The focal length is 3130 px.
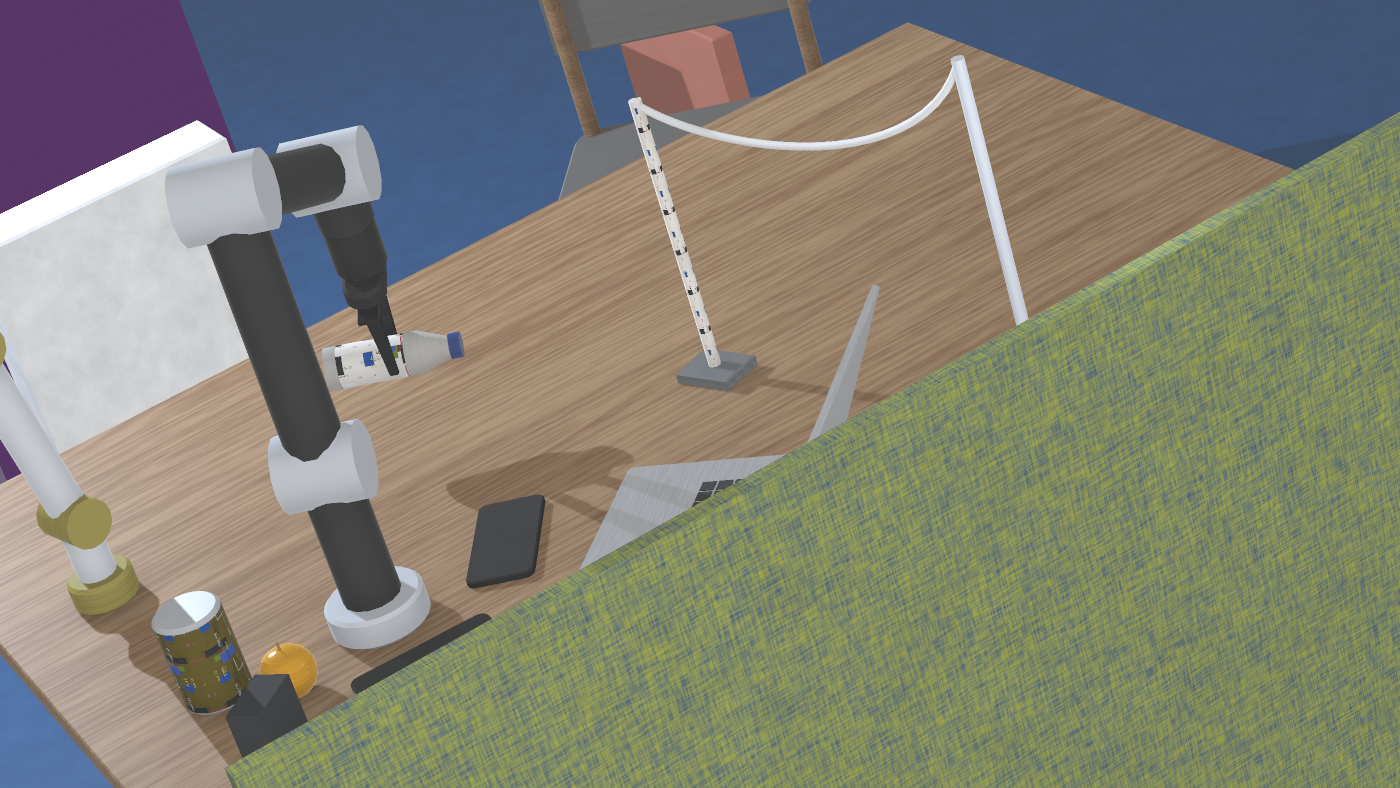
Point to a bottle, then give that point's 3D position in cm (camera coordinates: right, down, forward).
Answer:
[372, 365], at (-37.0, -3.2, 353.4)

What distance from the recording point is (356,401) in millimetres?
3738

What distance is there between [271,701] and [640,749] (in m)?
0.546

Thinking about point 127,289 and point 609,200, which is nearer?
point 609,200

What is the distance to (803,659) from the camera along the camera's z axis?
108.29 inches

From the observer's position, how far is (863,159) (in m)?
3.937

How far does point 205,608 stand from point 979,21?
3.320m

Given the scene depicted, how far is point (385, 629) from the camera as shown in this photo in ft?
10.620

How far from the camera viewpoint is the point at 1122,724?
2973 mm

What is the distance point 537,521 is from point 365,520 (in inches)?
9.06

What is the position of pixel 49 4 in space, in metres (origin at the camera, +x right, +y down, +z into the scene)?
(-1.012, -0.606, 4.872)

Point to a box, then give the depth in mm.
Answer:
(265,712), 3079 mm

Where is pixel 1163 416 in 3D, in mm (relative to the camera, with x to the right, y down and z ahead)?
(426, 21, 2877)

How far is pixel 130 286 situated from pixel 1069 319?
195.1 cm

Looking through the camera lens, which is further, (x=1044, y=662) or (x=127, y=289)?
(x=127, y=289)

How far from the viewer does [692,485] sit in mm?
3340

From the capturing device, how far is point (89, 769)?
4708 mm

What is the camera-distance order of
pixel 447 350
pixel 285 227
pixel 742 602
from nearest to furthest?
1. pixel 742 602
2. pixel 447 350
3. pixel 285 227

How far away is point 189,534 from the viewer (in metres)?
3.566
